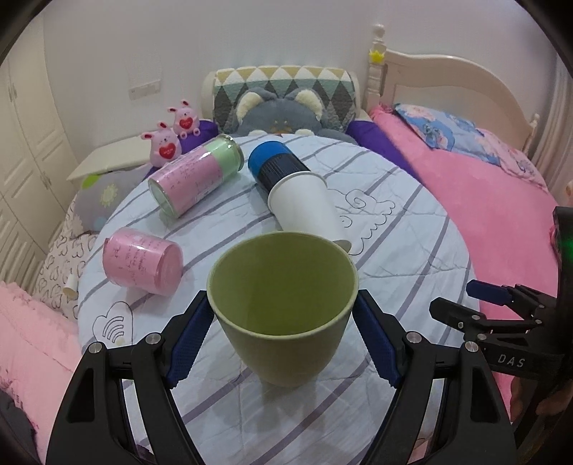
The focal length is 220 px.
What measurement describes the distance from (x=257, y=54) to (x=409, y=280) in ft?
3.87

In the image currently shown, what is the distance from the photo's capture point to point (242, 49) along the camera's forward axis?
31.91 inches

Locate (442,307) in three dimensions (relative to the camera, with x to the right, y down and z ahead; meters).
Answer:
(0.126, 0.057, 0.133)

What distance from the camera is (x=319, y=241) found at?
0.13m

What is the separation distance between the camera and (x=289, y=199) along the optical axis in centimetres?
22.2

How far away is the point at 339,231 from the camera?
20.1 centimetres

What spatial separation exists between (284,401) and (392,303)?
0.455 feet

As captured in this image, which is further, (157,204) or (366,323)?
(157,204)

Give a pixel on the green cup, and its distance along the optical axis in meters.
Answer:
[283, 307], 0.152 meters

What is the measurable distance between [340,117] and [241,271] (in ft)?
3.21

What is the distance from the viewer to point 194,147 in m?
0.73

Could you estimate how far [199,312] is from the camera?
9.1 centimetres

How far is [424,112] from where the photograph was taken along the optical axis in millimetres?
850

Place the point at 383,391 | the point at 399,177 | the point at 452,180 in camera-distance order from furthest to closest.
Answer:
the point at 452,180 → the point at 399,177 → the point at 383,391

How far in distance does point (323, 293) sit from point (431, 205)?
275 mm

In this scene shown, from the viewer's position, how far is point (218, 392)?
145mm

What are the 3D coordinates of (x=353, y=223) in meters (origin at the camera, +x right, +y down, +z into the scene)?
(0.090, -0.015, 0.266)

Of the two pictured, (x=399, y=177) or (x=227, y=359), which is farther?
(x=399, y=177)
